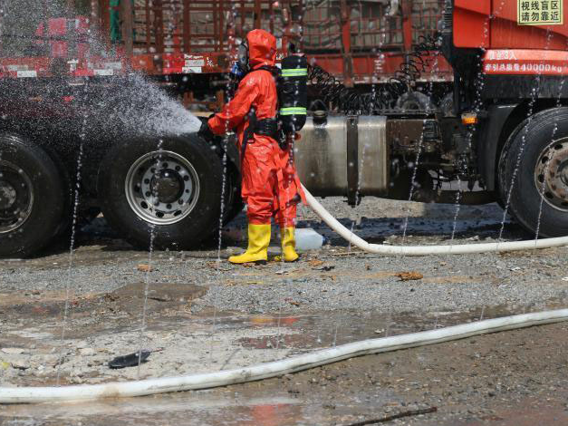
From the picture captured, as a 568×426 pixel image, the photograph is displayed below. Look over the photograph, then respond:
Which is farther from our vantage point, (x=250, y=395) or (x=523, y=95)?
(x=523, y=95)

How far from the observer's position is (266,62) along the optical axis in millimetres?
16082

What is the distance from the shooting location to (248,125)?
15.8 m

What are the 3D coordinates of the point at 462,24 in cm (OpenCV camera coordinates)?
(150, -158, 1693)

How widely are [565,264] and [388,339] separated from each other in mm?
4824

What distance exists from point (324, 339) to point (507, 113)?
6223 millimetres

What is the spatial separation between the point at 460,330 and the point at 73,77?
6710 mm

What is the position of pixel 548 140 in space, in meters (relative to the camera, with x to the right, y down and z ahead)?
(2.20, -0.61, 16.80)

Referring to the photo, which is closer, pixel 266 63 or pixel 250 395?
pixel 250 395

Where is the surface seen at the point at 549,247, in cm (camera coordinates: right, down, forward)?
(216, 28, 1644)

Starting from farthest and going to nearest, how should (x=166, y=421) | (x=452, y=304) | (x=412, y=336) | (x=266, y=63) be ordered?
(x=266, y=63) > (x=452, y=304) > (x=412, y=336) > (x=166, y=421)

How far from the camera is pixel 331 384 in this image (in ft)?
31.7

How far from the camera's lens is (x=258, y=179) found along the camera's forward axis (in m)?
15.8

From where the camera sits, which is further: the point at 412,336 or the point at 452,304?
the point at 452,304

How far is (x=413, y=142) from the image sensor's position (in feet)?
57.8

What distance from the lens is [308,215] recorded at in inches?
846

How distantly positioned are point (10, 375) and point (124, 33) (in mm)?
12466

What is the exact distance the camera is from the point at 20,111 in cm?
1691

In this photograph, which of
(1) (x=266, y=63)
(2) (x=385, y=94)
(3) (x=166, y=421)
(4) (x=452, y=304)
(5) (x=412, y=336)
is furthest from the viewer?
(2) (x=385, y=94)

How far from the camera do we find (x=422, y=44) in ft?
97.3

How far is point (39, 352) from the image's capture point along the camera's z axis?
1071cm

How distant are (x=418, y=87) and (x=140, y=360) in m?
22.7

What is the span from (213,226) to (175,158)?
663mm
